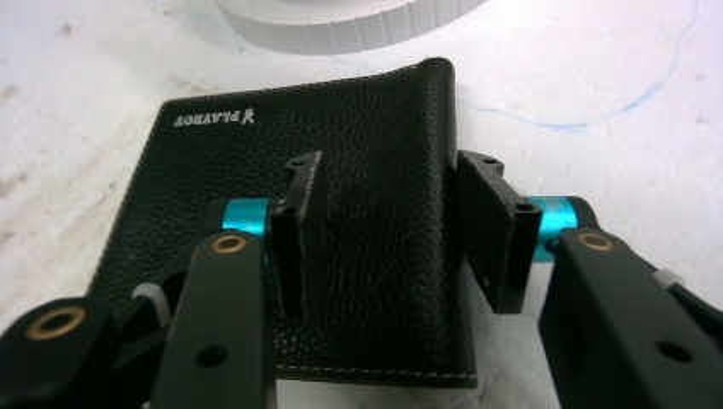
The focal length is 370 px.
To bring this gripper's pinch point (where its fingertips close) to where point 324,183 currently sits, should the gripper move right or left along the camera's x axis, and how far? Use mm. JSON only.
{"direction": "left", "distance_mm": 19}

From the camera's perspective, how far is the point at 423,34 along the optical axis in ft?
0.486

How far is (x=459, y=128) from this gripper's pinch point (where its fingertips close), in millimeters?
42

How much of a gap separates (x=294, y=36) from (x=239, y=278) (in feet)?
0.415

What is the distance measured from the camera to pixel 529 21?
0.139 metres

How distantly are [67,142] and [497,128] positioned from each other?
18.8 centimetres

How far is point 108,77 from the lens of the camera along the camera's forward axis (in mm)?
188

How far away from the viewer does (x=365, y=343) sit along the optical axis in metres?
0.086

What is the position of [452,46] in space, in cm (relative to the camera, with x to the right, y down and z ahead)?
(3.5, -6.0, 14.2)

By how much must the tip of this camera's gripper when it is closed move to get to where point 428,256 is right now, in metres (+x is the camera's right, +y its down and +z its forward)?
(0.008, 0.006, -0.022)

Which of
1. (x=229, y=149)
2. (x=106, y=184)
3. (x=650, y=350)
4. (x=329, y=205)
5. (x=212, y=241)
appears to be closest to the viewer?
(x=650, y=350)

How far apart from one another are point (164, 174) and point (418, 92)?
3.46 inches

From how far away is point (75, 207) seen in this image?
14.9 cm

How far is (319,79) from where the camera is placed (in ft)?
0.494

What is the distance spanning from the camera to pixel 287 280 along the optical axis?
3.00 inches

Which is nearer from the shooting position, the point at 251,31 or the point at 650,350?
the point at 650,350

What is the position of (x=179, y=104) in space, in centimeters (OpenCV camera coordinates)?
(-6.9, -3.8, 14.1)

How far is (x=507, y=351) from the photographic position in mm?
91

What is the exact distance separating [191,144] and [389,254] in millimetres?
82

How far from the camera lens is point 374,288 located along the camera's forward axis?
0.090 meters

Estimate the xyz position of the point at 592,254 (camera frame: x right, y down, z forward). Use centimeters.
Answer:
(4.1, 0.9, 6.5)

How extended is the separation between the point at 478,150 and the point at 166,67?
6.08 inches

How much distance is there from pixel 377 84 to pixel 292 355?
84mm

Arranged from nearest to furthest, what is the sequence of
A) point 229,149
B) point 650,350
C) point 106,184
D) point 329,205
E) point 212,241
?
1. point 650,350
2. point 212,241
3. point 329,205
4. point 229,149
5. point 106,184

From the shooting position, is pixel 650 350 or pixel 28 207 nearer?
pixel 650 350

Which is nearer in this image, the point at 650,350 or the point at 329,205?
the point at 650,350

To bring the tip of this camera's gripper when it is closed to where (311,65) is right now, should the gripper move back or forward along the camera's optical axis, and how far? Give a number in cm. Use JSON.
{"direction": "forward", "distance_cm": 4.3}
